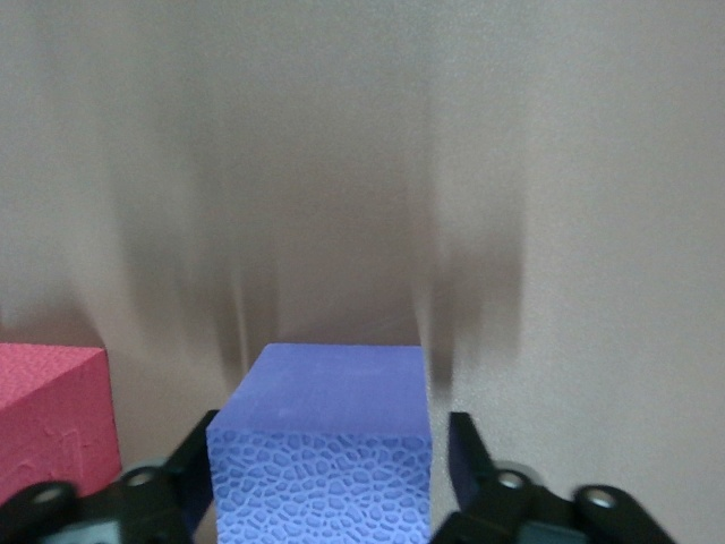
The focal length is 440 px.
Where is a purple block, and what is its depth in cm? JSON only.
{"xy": [323, 455], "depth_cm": 11.3}
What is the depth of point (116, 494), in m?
0.104
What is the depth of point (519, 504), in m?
0.100
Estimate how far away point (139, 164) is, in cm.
16.1
